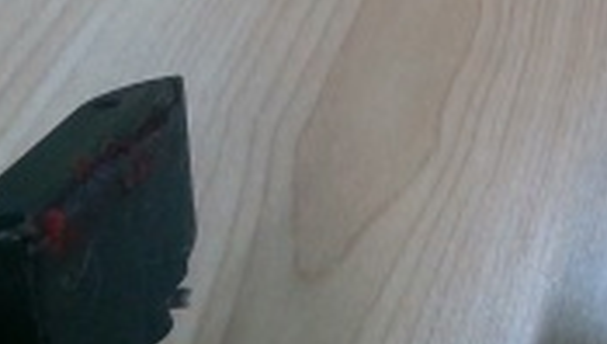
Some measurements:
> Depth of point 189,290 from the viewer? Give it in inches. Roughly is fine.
approx. 5 in
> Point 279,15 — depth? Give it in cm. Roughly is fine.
approx. 14 cm
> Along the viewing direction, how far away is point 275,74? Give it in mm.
approx. 138 mm
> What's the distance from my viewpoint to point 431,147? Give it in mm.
approx. 131 mm
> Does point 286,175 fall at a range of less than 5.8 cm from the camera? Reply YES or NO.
NO
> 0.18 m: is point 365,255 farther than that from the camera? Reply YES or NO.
NO
